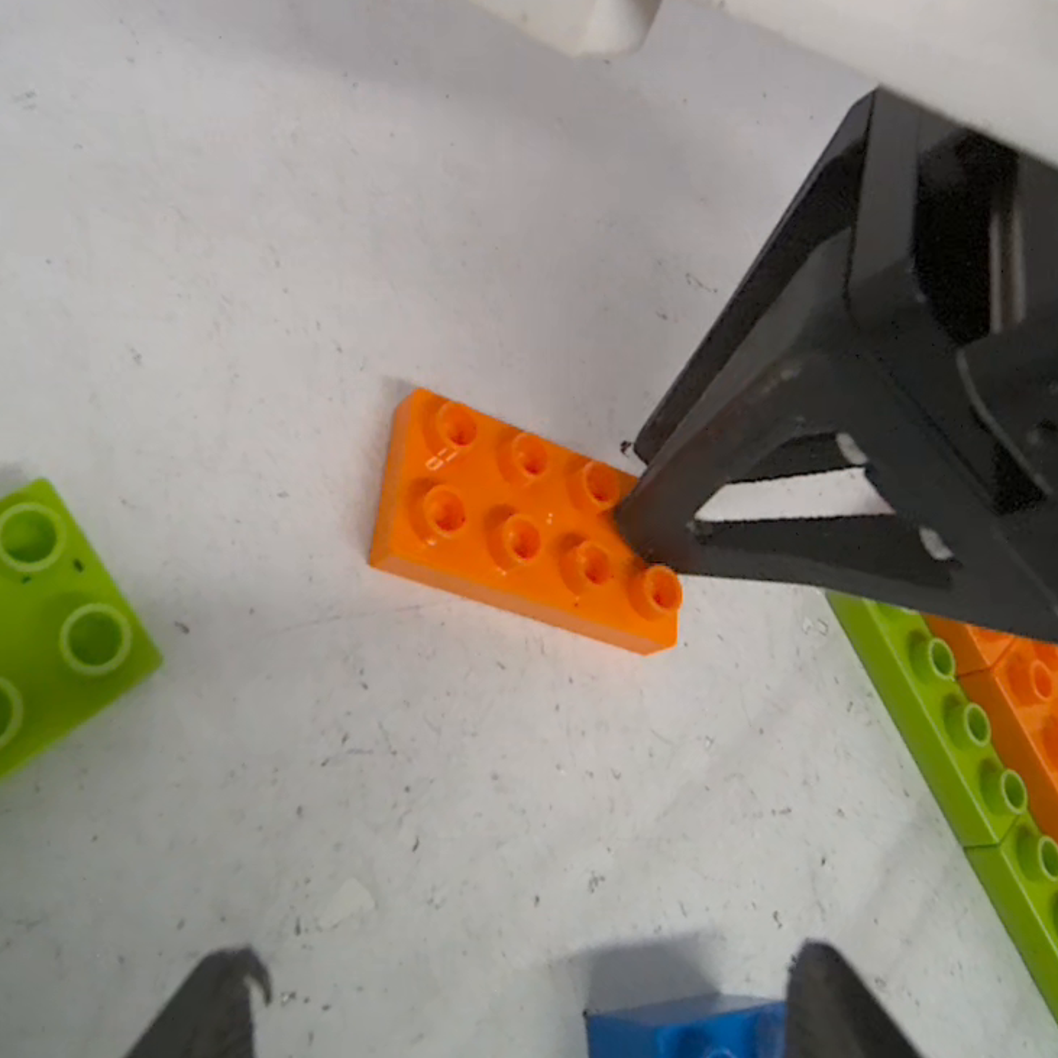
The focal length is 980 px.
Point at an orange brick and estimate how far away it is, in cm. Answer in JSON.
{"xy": [497, 505], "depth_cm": 17.9}
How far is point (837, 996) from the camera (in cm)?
8.3
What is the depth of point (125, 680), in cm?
13.6
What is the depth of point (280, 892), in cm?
14.7
